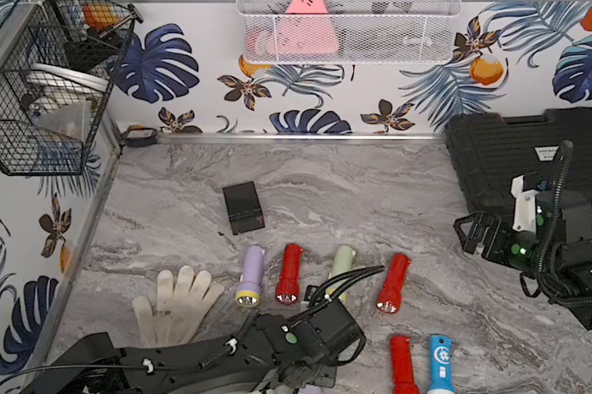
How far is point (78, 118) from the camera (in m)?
0.824
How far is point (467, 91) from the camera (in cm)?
117.8
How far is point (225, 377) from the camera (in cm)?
53.1
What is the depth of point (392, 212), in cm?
110.7
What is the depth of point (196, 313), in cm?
95.0
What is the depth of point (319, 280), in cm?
98.9
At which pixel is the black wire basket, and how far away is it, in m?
(35, 103), 0.850 m
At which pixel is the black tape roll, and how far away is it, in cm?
(138, 135), 124.1 cm
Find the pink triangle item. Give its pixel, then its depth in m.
(305, 28), 0.921 m
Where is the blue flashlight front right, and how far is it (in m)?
(441, 393), 0.823 m
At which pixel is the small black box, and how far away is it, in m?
(242, 201), 1.072 m
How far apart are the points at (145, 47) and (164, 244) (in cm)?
42.3
